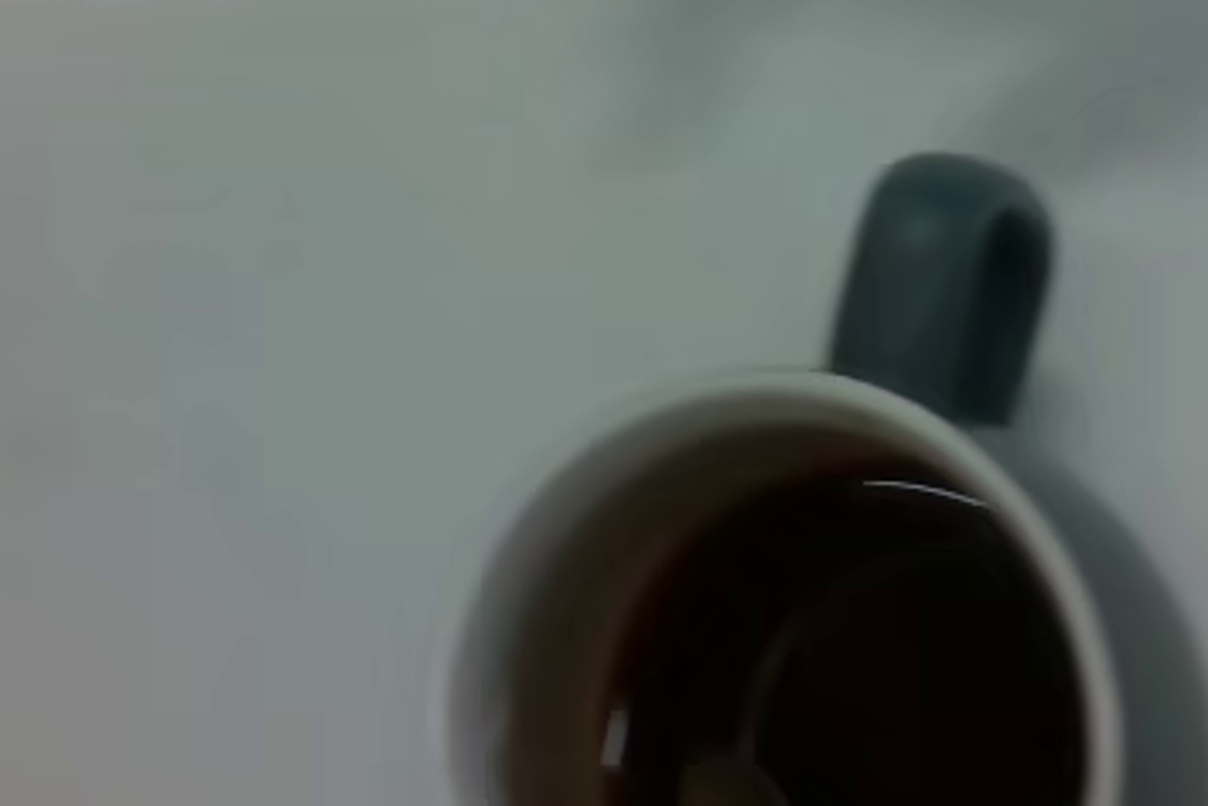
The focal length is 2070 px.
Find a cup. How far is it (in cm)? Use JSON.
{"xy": [946, 278], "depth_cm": 23.0}
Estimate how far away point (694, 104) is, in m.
0.307
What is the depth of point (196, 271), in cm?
34.9
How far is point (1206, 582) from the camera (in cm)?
25.9
